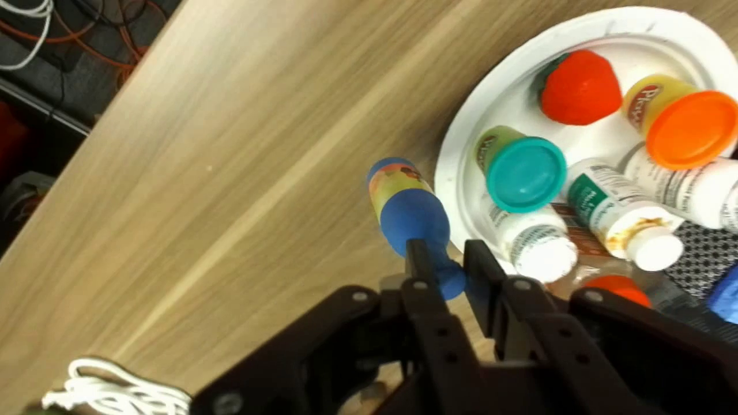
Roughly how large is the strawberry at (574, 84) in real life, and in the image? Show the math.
True size: about 4.2 cm
Edges: (563, 61), (593, 121)
Size in the image = sqrt((593 - 563)^2 + (121 - 61)^2) = 67 px
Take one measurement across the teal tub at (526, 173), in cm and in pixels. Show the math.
True size: about 5.1 cm
Edges: (505, 211), (529, 136)
Size in the image = sqrt((529 - 505)^2 + (211 - 136)^2) = 79 px
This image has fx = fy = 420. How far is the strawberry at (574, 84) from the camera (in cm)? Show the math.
Distance = focal length * true size / size in the image = 420 * 4.2 / 67 = 26.3 cm
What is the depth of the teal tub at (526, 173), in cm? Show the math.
Distance = focal length * true size / size in the image = 420 * 5.1 / 79 = 27.1 cm
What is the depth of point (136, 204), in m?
0.33
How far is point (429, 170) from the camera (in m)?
0.33
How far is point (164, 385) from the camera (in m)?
0.45
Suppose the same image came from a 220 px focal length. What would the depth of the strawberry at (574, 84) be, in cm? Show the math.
Distance = focal length * true size / size in the image = 220 * 4.2 / 67 = 13.8 cm
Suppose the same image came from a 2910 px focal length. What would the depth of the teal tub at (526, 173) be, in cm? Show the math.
Distance = focal length * true size / size in the image = 2910 * 5.1 / 79 = 187.9 cm
